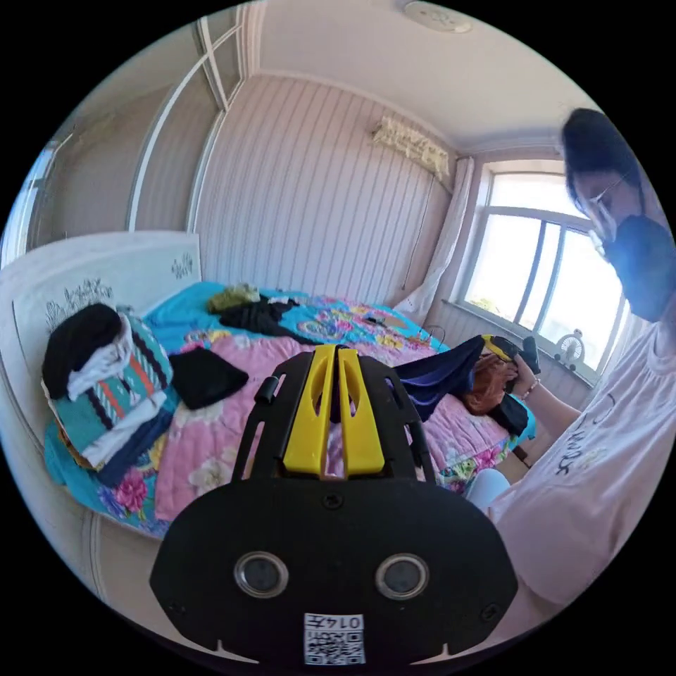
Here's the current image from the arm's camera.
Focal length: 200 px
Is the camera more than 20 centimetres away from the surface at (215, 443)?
Yes.
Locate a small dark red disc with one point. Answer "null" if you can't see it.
null
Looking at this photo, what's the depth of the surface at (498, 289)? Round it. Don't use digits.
One hundred eighty-nine centimetres.
